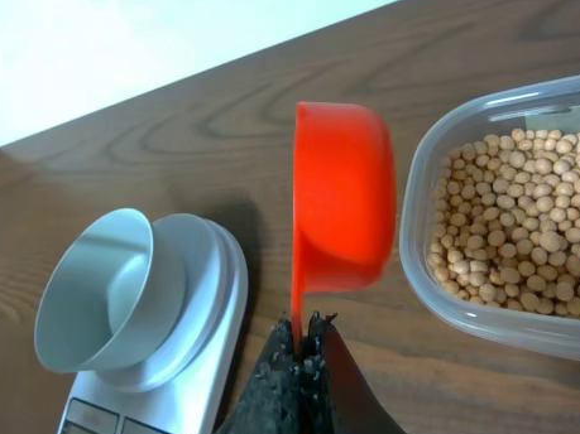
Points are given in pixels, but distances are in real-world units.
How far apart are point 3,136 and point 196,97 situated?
598mm

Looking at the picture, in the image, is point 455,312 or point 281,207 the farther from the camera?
point 281,207

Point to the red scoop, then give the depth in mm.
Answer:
[343, 196], 94 mm

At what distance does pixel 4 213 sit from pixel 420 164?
73.1 cm

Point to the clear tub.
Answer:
(420, 246)

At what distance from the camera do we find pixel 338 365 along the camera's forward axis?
7.3cm

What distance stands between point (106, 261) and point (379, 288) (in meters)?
0.220

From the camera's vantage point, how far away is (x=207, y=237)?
1.030 feet

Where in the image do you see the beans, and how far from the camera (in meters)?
[549, 228], 0.169 meters

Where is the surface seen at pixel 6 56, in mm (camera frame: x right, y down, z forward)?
(-426, -243, 612)

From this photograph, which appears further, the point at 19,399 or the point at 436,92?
the point at 19,399

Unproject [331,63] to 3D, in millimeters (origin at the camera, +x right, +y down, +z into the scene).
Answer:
(41, -151, 400)

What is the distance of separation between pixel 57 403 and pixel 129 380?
0.468 feet

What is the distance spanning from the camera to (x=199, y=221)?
1.079 feet

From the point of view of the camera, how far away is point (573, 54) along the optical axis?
0.267m

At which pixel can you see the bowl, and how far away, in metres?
(94, 292), 0.334 metres

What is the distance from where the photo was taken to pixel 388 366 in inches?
9.25

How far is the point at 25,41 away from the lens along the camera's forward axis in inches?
22.51

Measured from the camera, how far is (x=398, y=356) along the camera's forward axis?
0.235m

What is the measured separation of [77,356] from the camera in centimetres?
29.0

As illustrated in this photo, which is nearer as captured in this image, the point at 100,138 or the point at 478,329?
the point at 478,329
